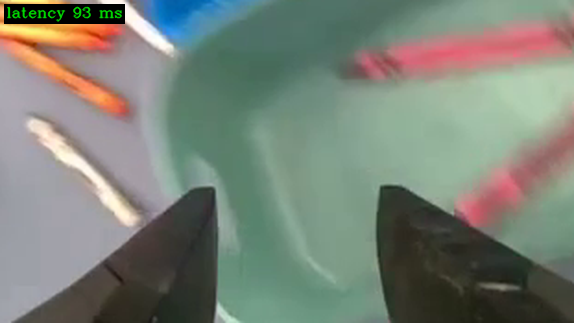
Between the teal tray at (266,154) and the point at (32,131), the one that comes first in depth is the teal tray at (266,154).
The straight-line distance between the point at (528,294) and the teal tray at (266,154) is 17.8 cm.
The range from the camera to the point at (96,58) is 28.8 cm.
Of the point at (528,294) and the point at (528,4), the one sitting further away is the point at (528,4).
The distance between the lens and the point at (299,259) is 23.0 cm.
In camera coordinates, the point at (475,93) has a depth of 21.8 cm.
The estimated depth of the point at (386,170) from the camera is 22.6 cm.
